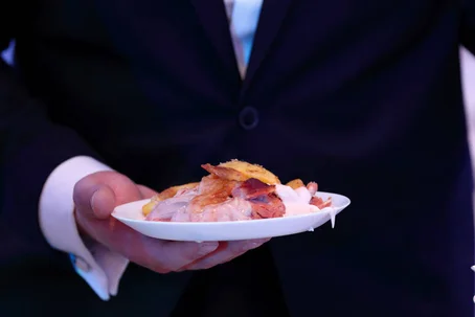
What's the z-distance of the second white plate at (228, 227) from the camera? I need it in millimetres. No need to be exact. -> approximately 813 millimeters
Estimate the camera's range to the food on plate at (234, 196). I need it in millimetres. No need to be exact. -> approximately 924 millimeters
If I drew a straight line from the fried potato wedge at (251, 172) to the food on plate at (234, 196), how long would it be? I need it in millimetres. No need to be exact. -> approximately 26 millimeters
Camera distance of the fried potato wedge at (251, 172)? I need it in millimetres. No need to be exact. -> approximately 924 millimeters
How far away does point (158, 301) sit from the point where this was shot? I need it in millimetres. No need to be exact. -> approximately 1058 millimeters
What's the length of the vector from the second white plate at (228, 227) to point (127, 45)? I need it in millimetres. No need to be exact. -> approximately 325 millimeters
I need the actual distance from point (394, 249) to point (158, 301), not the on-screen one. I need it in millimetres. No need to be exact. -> approximately 251 millimeters
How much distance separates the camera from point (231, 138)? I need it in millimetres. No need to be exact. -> approximately 1058 millimeters
